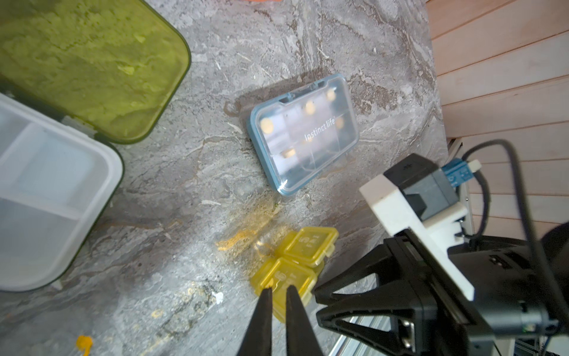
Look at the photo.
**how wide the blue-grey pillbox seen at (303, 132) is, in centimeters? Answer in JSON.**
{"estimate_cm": 6.4}

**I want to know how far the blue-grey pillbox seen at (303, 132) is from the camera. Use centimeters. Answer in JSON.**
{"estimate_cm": 15.8}

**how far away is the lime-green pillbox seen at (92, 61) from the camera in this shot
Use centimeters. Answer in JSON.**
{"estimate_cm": 10.3}

